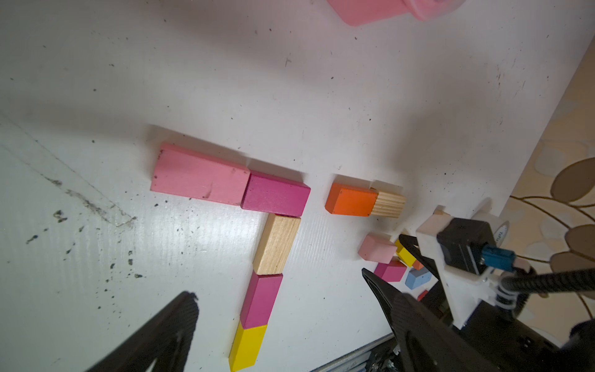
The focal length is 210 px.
Operator: I'd like the distance from the camera to pixel (61, 78).
[1] 109 mm
[2] 229 mm
[3] 1009 mm
[4] 480 mm
Robot: 1
Operator: I'd like the distance from the camera to pixel (426, 316).
[1] 112 mm
[2] 76 mm
Robot: 2
Operator: I'd like the distance from the camera to pixel (216, 91).
[1] 1230 mm
[2] 602 mm
[3] 144 mm
[4] 294 mm
Robot: 3
Operator: I'd like the distance from the camera to pixel (248, 224).
[1] 192 mm
[2] 105 mm
[3] 31 mm
[4] 57 mm
Robot: 1
Operator: I'd like the distance from the camera to pixel (405, 83).
[1] 225 mm
[2] 120 mm
Robot: 1
Operator: I'd like the distance from the camera to pixel (341, 90).
[1] 59 mm
[2] 106 mm
[3] 343 mm
[4] 191 mm
Robot: 4
